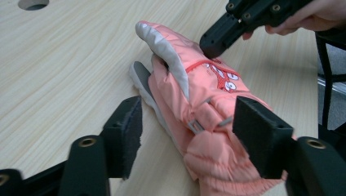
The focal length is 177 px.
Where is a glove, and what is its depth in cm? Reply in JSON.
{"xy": [204, 82], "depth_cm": 17.1}
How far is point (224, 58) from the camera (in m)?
0.304
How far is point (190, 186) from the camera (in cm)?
19.1
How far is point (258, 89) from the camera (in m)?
0.276
